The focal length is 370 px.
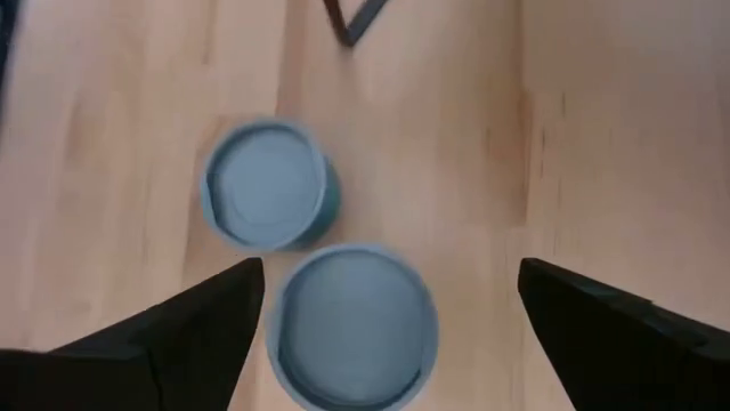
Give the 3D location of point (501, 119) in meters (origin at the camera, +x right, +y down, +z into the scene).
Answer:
(0.074, -0.047, 0.196)

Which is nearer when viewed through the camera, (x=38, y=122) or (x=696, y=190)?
(x=696, y=190)

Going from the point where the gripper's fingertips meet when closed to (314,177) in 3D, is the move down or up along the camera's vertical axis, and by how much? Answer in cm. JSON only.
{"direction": "up", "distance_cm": 3.3}

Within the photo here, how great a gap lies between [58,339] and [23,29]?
0.212m

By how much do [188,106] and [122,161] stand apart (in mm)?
53

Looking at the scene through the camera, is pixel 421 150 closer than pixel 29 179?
Yes

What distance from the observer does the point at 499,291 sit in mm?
182

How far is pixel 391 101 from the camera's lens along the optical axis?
0.678 ft

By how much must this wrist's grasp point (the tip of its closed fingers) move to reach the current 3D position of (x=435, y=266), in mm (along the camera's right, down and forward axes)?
(27, 12, 79)

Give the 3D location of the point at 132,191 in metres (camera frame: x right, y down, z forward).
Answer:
(-0.137, -0.010, 0.220)

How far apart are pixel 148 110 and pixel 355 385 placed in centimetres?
20.3

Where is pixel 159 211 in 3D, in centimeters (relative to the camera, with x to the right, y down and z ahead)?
(-11.8, 0.3, 21.5)

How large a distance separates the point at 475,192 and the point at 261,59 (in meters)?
0.147

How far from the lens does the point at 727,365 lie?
0.053 m

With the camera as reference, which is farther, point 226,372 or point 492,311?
point 492,311

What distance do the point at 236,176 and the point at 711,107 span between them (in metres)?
0.238

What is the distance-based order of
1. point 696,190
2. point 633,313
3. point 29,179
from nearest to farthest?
point 633,313
point 696,190
point 29,179

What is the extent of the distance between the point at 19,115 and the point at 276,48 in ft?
0.587

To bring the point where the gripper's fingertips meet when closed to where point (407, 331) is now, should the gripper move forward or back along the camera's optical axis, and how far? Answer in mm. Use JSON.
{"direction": "forward", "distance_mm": 26}

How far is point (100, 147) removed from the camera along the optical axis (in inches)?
9.01

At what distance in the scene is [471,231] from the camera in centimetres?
18.9

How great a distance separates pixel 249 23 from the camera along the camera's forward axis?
228 mm

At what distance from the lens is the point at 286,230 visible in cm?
17.5

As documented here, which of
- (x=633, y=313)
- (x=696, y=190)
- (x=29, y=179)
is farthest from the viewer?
(x=29, y=179)

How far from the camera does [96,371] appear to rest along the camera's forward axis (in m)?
0.048

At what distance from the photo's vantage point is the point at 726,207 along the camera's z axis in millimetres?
174

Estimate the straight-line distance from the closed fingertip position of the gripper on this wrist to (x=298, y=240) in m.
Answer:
0.078
